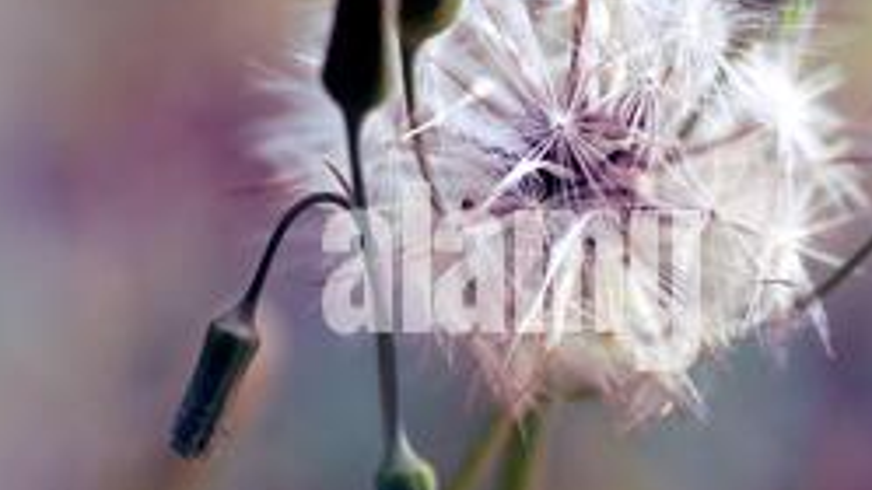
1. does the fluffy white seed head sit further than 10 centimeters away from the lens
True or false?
True.
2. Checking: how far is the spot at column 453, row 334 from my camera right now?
15.3 centimeters.
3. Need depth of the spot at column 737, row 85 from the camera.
15.4 centimeters.
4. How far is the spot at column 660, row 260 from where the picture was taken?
15.5 centimeters.
